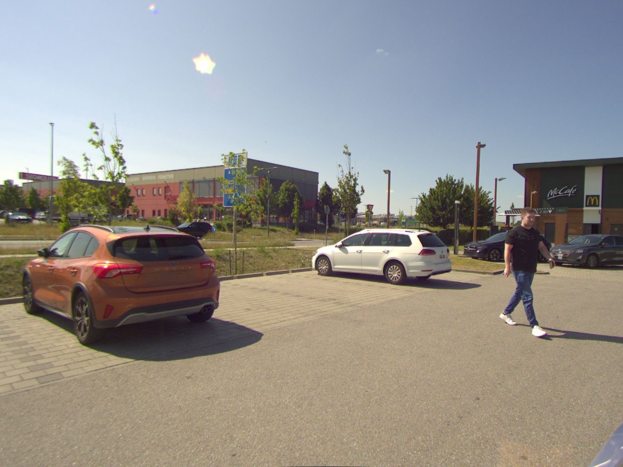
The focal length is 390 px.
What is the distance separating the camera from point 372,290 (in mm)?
9404

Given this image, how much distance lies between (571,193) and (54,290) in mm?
51433

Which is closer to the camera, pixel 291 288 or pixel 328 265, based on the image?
pixel 291 288

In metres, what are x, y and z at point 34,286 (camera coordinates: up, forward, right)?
(-0.84, 6.58, -4.56)

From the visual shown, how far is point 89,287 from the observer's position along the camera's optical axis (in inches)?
192

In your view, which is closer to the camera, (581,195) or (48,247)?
(48,247)

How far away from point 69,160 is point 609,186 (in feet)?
186

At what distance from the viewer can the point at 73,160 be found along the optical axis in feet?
124

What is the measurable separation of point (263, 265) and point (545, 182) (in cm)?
4044

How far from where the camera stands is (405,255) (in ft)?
33.8

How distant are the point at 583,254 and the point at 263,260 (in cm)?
1496

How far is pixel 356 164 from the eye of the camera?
75.8ft

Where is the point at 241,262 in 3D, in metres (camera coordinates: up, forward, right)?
(-1.42, 20.25, -3.57)

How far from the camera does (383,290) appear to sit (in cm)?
937

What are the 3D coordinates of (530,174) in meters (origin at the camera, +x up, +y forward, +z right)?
(6.95, 46.47, 27.05)

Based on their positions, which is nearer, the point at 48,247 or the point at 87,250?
the point at 87,250

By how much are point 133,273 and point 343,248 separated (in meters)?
7.56

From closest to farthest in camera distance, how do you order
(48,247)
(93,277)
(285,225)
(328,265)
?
(93,277), (48,247), (328,265), (285,225)

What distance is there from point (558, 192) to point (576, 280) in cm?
4033

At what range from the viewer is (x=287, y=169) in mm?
74623

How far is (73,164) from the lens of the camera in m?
37.8

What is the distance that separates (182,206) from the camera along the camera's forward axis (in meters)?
48.8

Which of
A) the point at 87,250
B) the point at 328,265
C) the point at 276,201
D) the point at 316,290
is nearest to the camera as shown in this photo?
the point at 87,250
